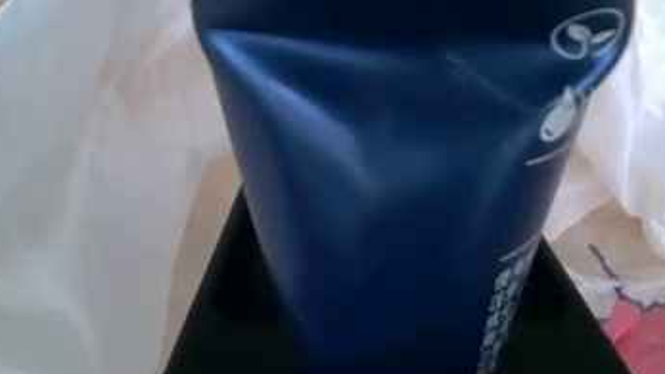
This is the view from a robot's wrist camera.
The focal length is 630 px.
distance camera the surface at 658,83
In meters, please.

0.174 meters from the camera.

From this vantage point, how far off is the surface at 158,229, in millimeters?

Approximately 159 millimeters.

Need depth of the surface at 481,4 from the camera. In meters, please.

0.047 meters, roughly.

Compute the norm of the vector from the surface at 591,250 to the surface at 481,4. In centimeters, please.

Close to 17.6 centimeters.

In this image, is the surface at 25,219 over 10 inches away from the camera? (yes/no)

no

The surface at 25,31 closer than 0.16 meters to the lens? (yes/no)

yes

